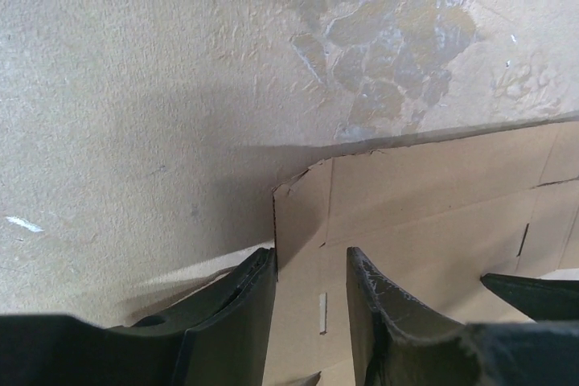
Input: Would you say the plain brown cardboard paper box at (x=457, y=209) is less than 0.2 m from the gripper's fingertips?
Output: Yes
